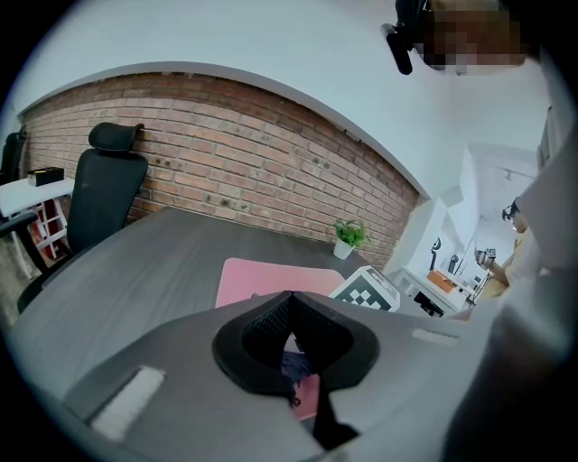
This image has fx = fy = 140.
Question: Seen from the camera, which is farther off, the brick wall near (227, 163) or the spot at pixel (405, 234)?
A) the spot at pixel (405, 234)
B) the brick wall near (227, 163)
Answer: A) the spot at pixel (405, 234)

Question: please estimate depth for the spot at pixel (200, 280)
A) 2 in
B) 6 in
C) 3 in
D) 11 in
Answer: D) 11 in

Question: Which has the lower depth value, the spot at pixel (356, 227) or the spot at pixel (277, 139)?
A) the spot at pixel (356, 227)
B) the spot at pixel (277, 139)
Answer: B) the spot at pixel (277, 139)

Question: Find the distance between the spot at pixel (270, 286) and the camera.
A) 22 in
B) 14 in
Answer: B) 14 in

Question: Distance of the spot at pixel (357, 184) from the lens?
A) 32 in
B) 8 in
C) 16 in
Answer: A) 32 in

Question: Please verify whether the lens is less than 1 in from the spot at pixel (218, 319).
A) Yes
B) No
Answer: B) No

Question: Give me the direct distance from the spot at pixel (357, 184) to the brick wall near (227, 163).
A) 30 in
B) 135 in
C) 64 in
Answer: A) 30 in

